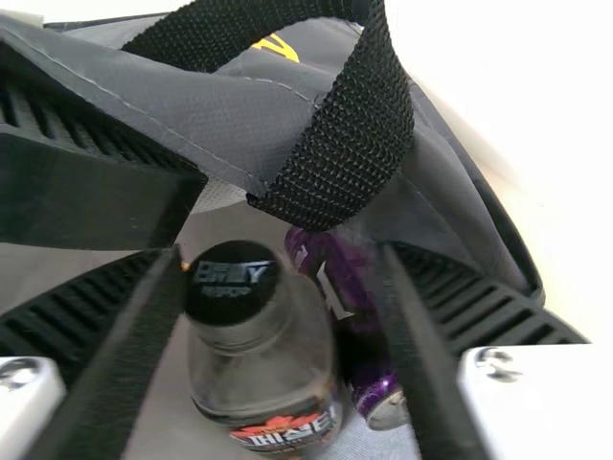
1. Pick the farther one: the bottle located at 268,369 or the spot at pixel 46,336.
bottle located at 268,369
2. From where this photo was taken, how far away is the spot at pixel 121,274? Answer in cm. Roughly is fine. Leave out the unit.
10
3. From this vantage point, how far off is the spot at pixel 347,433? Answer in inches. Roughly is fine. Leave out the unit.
10
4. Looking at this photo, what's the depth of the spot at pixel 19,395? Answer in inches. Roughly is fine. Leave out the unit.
2
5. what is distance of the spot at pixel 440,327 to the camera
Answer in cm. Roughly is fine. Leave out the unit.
8
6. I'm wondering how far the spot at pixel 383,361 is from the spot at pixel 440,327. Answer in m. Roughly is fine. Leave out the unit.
0.13
